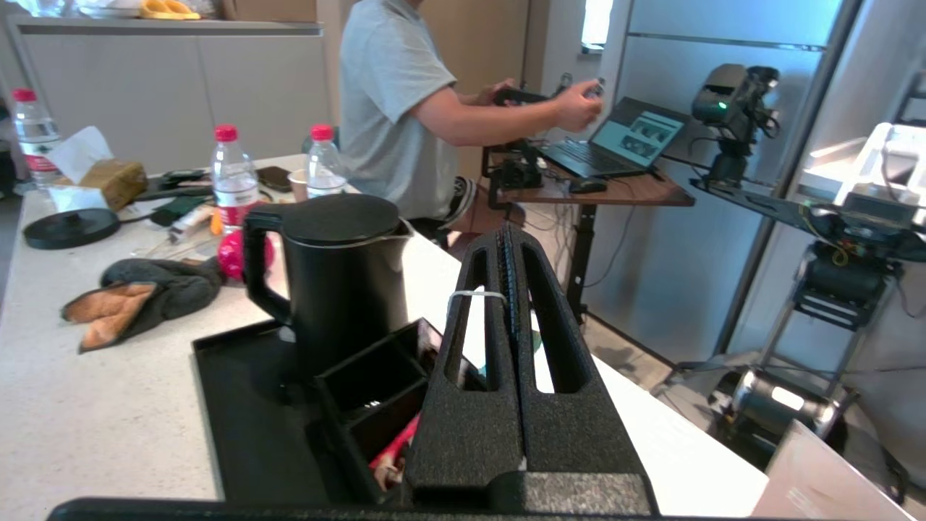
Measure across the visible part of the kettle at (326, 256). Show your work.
Physical size ≈ 16.6 cm
Opposite edges: (295, 204), (376, 340)
Size in pixels = √((376 - 295)² + (340 - 204)²) = 158 px
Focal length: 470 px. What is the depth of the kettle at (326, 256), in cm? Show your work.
Distance = focal length · physical size / size in pixels = 470 · 16.6 / 158 = 49.4 cm
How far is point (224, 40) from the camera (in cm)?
192.6
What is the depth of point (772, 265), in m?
1.37
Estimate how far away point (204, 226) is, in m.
0.89
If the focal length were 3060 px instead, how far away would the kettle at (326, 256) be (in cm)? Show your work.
Distance = focal length · physical size / size in pixels = 3060 · 16.6 / 158 = 321.5 cm
